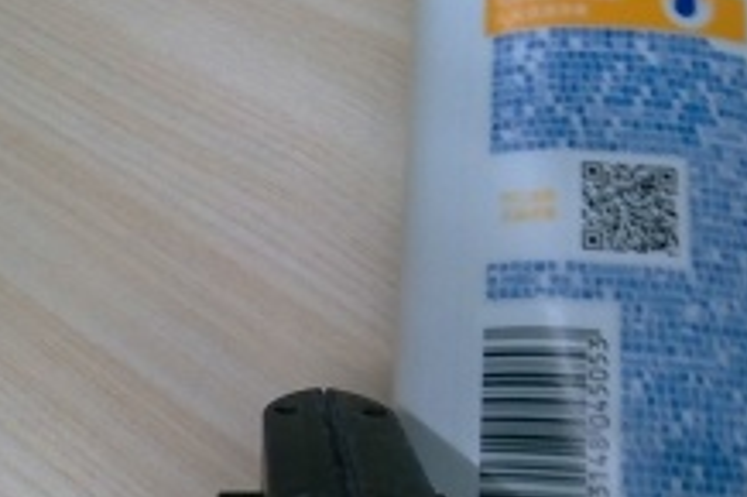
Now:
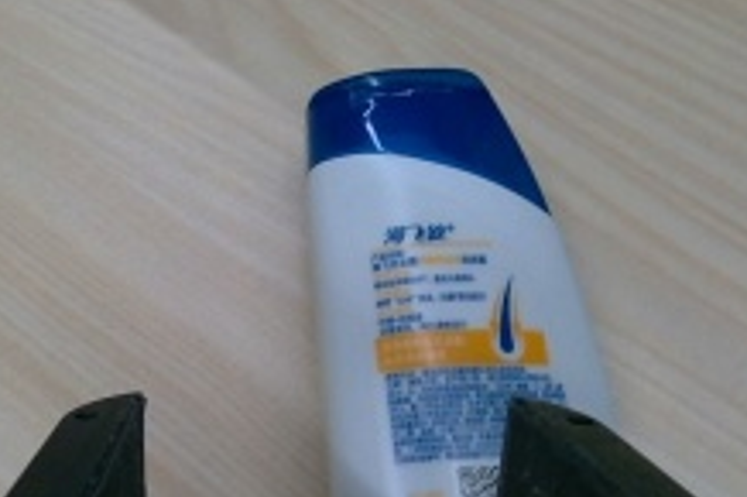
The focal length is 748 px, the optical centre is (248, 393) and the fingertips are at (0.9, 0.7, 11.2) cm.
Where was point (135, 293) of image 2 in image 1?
[199, 73]
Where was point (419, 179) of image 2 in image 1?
out of view
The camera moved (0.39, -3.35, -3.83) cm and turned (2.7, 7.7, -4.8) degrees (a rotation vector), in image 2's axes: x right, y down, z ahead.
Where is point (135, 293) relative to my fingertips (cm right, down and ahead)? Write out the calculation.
In image 1: (199, 73)
Lens distortion: small
Without the rotation = (199, 73) rotated by (-2.7, -7.7, 4.8) degrees = (124, 102)
Parallax in y = 102 - 293 = -191 px
Pixels from centre = 102 - 393 = -291 px
Depth = (focal length * move down - pixels from centre * move ahead) / parallax = (748 * (-3.35) - (-291) * (-3.83)) / (-191) = (-2505.8 - 1114.53) / (-191) = -3620.33 / (-191) = 19.0 cm
Right of the camera = (x - centre x) * depth / focal length = (135 - 248) * 19.0 / 748 = -2.9 cm
Down from the camera = (y - centre y) * depth / focal length = (293 - 393) * 19.0 / 748 = -2.5 cm
Offset = (right, down, depth) - fingertips = (-2.9, -2.5, 19.0) - (0.9, 0.7, 11.2) = (-3.8, -3.2, 7.8) cm
If I closed now, would that point be between the fingertips? no
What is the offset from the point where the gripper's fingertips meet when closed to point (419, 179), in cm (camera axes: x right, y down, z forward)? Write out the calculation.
In image 1: out of view, so can't triangulate
Depth ~ 15.6 cm
Right of the camera = (x - centre x) * depth / focal length = (419 - 248) * 15.6 / 748 = 3.6 cm
Down from the camera = (y - centre y) * depth / focal length = (179 - 393) * 15.6 / 748 = -4.5 cm
Offset = (right, down, depth) - fingertips = (3.6, -4.5, 15.6) - (0.9, 0.7, 11.2) = (2.7, -5.2, 4.4) cm
If I closed now, would that point be between the fingertips? no
